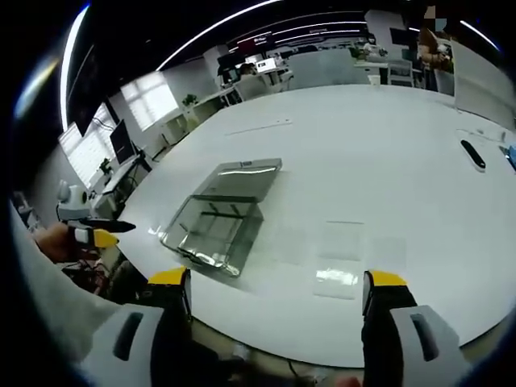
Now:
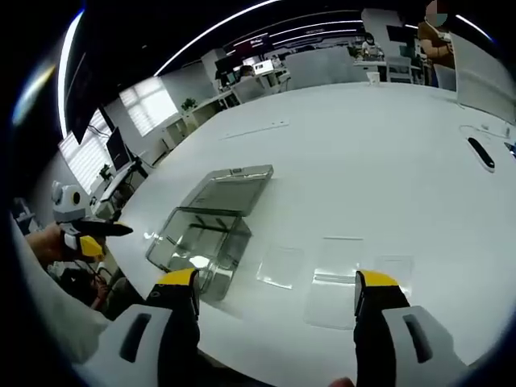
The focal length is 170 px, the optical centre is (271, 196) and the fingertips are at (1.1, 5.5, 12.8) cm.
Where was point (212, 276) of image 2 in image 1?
[225, 257]
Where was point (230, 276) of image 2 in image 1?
[244, 256]
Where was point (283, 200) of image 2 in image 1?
[291, 190]
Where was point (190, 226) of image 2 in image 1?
[202, 214]
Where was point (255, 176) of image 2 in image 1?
[265, 168]
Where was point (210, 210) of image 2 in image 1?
[225, 197]
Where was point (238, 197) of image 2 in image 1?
[251, 185]
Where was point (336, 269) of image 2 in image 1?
[340, 249]
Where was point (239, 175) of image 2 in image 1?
[249, 167]
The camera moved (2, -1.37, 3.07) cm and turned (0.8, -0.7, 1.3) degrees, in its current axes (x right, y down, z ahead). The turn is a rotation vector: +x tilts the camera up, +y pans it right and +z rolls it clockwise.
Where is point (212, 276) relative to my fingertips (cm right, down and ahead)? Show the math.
Match in image 1: (225, 257)
Lens distortion: too large to triangulate
Depth by eye ≈ 16.7 cm
Right of the camera ≈ -6.6 cm
Down from the camera ≈ 8.9 cm
From the fingertips = (right, down, depth) − fingertips = (-6.6, 8.9, 16.7) − (1.1, 5.5, 12.8) = (-7.7, 3.4, 3.9) cm
Would the fingertips close on that exact spot? no
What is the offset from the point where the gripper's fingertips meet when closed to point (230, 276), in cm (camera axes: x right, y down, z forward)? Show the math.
Match in image 1: (244, 256)
Lens distortion: too large to triangulate
Depth by eye ≈ 19.9 cm
Right of the camera ≈ -5.4 cm
Down from the camera ≈ 10.3 cm
From the fingertips = (right, down, depth) − fingertips = (-5.4, 10.3, 19.9) − (1.1, 5.5, 12.8) = (-6.5, 4.8, 7.1) cm
Would the fingertips close on that exact spot? no
